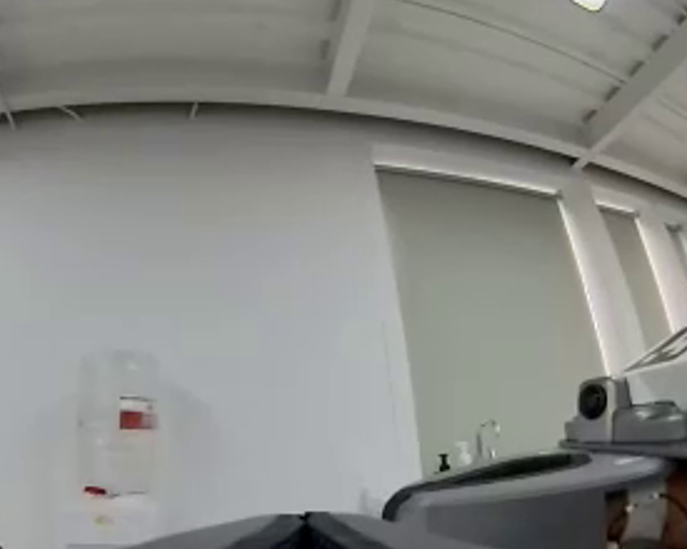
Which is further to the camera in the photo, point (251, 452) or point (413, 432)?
point (413, 432)

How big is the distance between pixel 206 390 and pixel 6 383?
87.5cm

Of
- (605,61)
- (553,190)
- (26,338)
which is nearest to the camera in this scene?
(26,338)

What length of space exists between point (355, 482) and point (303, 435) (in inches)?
11.42

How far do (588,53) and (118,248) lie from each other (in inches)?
116.44

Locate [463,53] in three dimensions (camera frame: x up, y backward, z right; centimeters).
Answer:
(131.9, -209.4, 72.4)

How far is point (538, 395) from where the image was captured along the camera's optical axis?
189.7cm

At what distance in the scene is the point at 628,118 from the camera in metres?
2.29

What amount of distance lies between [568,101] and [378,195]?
1666 millimetres

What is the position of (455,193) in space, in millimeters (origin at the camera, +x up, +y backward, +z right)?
(528, -2414, 725)

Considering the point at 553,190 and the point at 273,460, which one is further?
the point at 553,190

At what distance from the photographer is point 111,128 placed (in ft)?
6.08

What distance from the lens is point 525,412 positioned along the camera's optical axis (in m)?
1.82

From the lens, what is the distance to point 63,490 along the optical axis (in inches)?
41.68

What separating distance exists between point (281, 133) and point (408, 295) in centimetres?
115.0

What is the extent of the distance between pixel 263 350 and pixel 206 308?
31.0 centimetres

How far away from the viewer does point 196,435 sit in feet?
4.25

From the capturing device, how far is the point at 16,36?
4.766ft

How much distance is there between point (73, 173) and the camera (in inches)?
65.74

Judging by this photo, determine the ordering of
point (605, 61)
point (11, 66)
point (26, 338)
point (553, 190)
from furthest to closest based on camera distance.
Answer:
point (553, 190) → point (605, 61) → point (11, 66) → point (26, 338)

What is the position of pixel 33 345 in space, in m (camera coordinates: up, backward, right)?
(-0.274, -1.262, -1.298)

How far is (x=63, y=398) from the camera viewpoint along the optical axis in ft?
3.97

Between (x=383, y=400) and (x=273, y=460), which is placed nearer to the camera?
(x=273, y=460)
